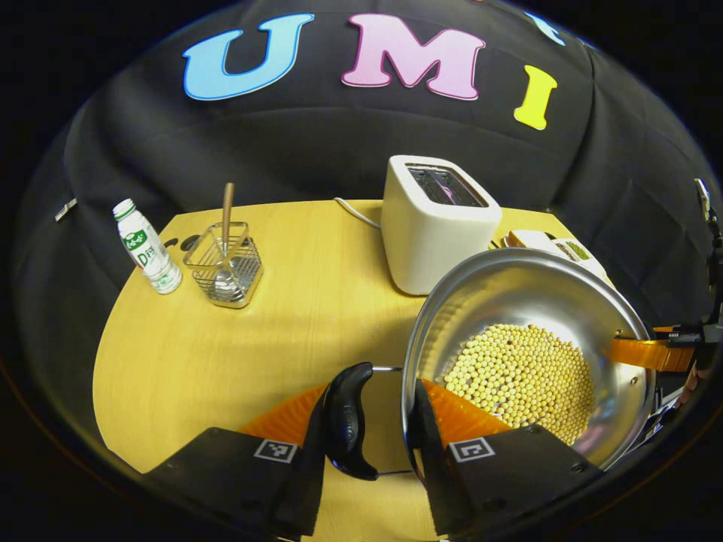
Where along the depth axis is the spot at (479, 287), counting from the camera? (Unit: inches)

7in

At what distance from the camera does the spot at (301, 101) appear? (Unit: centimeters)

41cm

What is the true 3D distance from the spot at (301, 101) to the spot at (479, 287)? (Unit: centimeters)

57cm

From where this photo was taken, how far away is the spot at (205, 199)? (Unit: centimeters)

56cm

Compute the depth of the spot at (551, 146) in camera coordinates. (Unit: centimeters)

51cm

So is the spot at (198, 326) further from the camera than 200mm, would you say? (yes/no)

Yes

